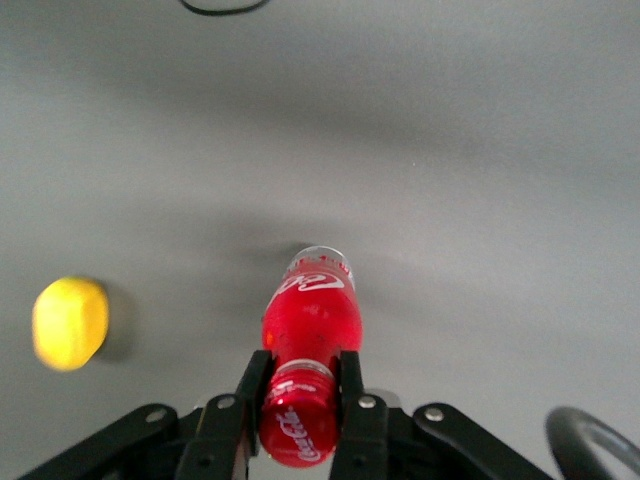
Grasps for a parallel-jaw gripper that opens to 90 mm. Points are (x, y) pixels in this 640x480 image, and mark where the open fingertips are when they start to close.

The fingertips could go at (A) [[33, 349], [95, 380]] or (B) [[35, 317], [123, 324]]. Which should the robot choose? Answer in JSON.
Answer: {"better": "B", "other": "slips"}

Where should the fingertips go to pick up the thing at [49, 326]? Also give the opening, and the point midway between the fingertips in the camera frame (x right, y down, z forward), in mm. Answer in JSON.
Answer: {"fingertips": [[72, 271], [88, 365]], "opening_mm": 90, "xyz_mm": [-220, 71, 345]}

